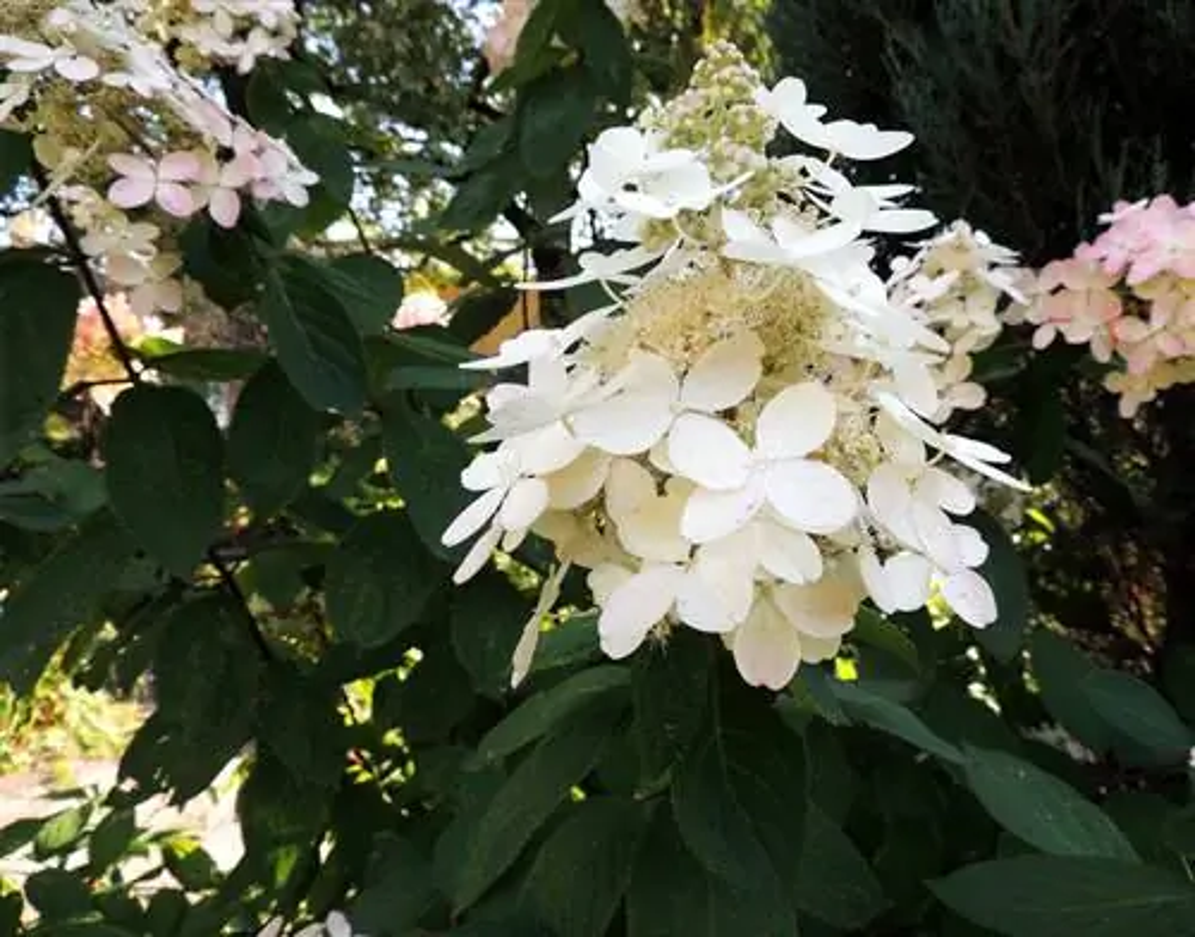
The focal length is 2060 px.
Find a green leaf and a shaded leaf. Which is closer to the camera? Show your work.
Green leaf: pixel (531, 801), depth ≈ 58.8 cm
Shaded leaf: pixel (166, 474), depth ≈ 72.5 cm
Compare the depths: 58.8 < 72.5
Closer: green leaf
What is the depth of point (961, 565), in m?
0.51
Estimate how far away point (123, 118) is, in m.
0.70
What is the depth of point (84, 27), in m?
0.67
